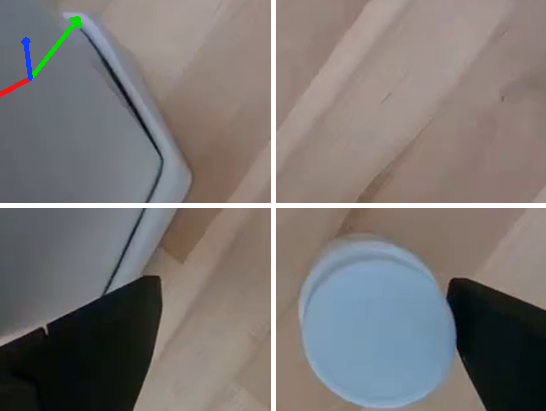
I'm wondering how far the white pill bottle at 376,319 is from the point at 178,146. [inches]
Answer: ~4.5 in.
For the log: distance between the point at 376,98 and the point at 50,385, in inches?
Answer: ~5.8 in.
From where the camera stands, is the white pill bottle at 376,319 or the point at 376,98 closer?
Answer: The white pill bottle at 376,319.
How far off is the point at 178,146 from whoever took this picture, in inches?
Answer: ~7.0 in.
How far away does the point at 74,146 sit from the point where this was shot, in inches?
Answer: ~4.2 in.
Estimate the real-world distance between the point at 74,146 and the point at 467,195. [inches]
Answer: ~5.5 in.
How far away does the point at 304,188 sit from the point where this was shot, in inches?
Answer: ~6.8 in.
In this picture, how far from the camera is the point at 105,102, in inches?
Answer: ~4.6 in.
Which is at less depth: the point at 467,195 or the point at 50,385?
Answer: The point at 50,385.
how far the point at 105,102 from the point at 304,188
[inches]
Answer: ~3.4 in.
